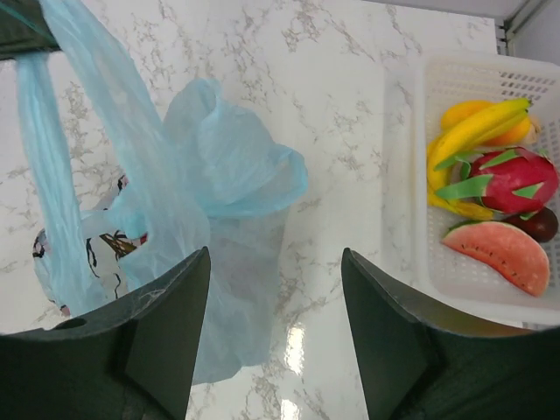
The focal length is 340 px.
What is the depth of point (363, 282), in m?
0.113
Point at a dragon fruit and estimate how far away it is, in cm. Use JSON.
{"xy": [514, 179], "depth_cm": 43.0}
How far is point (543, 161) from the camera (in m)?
0.437
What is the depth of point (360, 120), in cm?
54.9
